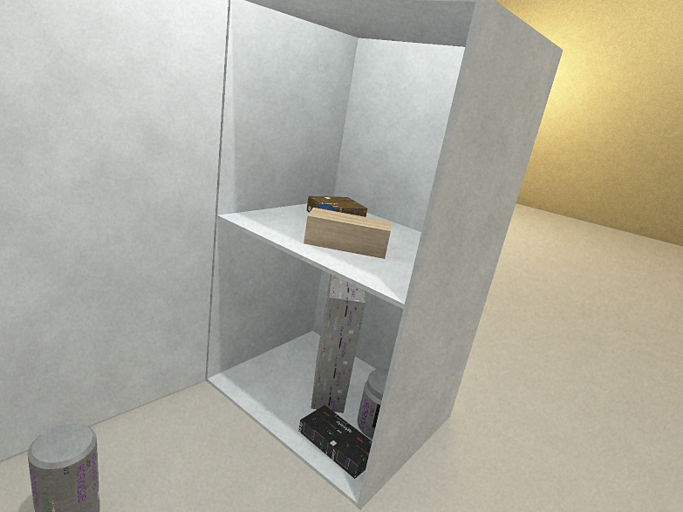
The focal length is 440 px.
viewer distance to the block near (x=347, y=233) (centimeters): 62.9
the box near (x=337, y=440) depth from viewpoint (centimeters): 68.7
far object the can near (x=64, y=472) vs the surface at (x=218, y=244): surface at (x=218, y=244)
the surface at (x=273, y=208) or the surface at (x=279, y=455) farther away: surface at (x=273, y=208)
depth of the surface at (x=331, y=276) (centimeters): 77.9
